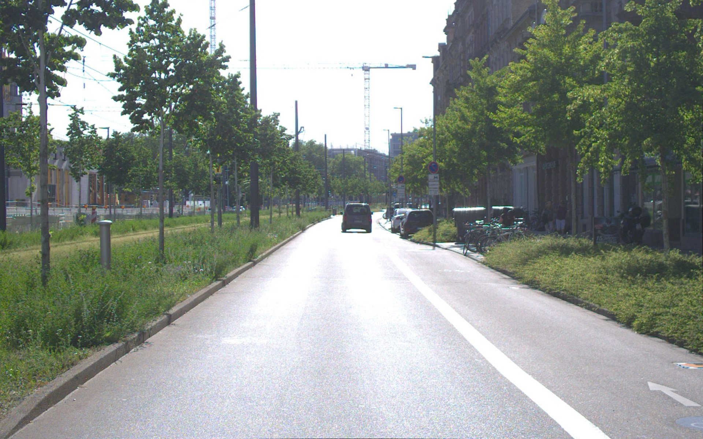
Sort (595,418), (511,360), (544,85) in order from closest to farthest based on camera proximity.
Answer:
(595,418)
(511,360)
(544,85)

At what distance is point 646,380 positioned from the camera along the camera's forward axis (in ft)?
38.2

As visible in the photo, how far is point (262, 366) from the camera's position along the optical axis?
12.2 metres

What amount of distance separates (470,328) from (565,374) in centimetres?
458

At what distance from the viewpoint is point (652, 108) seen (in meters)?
24.3

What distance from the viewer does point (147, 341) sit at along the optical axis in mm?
13523

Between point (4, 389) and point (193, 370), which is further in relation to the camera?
point (193, 370)

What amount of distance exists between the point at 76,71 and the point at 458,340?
571 centimetres

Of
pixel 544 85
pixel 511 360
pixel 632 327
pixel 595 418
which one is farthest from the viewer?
pixel 544 85

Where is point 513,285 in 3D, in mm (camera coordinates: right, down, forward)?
(3534, 1499, 26990)

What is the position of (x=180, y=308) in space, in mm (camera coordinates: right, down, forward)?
(-2215, 1225, 16478)

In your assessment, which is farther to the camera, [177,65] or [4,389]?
[177,65]

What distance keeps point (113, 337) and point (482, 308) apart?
8.51 m

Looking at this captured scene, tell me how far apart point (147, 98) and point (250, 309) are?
24.5 ft

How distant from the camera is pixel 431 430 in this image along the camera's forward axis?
29.2 feet

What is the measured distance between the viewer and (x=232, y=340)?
14.5m

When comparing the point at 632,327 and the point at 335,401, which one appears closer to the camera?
the point at 335,401

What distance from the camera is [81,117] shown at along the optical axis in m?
64.5

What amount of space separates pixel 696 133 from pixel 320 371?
14101 millimetres

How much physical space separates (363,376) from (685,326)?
5.40 meters

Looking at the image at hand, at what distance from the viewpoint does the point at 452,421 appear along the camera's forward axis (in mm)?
9198

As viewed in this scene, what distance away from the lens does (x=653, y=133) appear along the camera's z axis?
2402cm

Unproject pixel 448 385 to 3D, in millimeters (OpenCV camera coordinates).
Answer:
(881, 1503, 11110)
